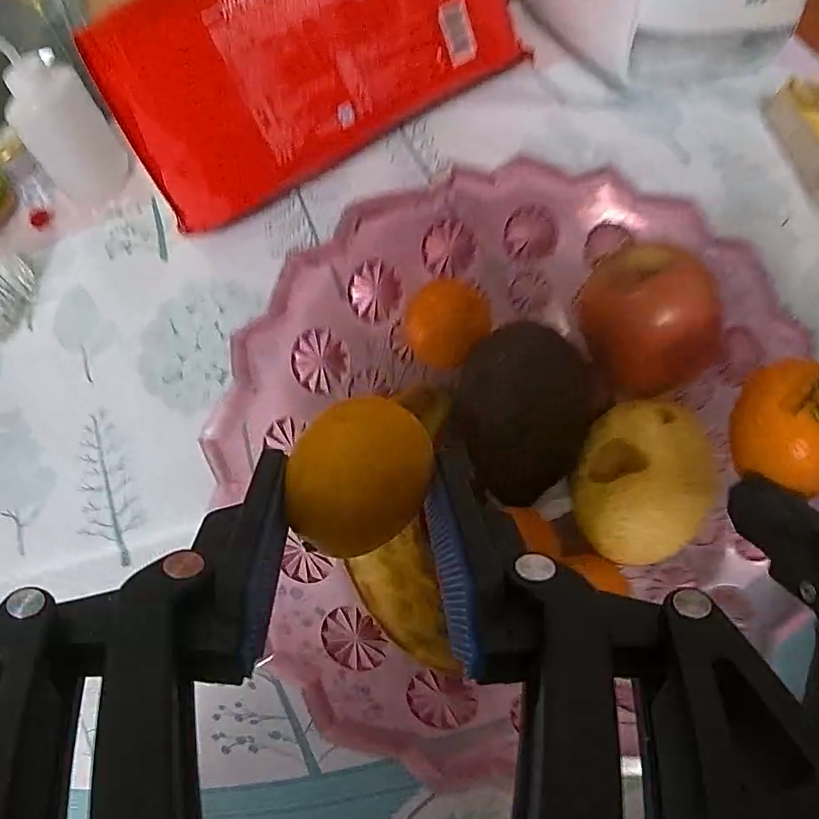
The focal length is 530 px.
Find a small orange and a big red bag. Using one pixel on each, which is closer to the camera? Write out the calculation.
Small orange: pixel (446, 319), depth ~ 22.9 cm
Big red bag: pixel (264, 58), depth ~ 26.6 cm
Comparison: 22.9 < 26.6
Answer: small orange
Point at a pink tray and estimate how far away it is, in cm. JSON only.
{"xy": [527, 229], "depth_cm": 25.6}
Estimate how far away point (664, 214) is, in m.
0.225
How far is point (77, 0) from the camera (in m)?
0.221
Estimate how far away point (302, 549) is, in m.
0.201
